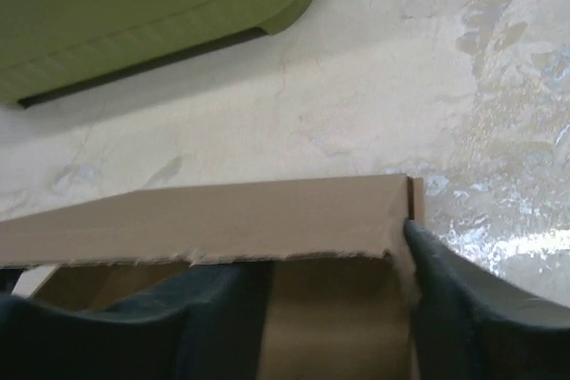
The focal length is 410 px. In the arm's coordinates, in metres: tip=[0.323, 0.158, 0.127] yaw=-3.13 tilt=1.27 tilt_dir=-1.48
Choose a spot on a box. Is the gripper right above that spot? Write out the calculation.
Box: pixel (337, 350)
Where the gripper would land: (385, 276)
Gap right in the picture ≈ -0.028 m
Gap up in the picture ≈ -0.043 m
Picture right, in the arm's axes = (cos(yaw), sin(yaw)) = (cos(-3.13), sin(-3.13)) = (-1.000, -0.012)
Picture up, in the arm's axes = (-sin(yaw), cos(yaw)) = (0.012, -1.000)
Move = gap right × picture right + gap up × picture up = -0.028 × (-1.000, -0.012) + (-0.043) × (0.012, -1.000) = (0.027, 0.043) m
New position = tip + move = (0.323, 0.158) + (0.027, 0.043) = (0.350, 0.201) m
Distance to move = √(0.027² + 0.043²) = 0.051 m
Lined up (within 0.02 m)? 0.051 ≥ 0.02, so no
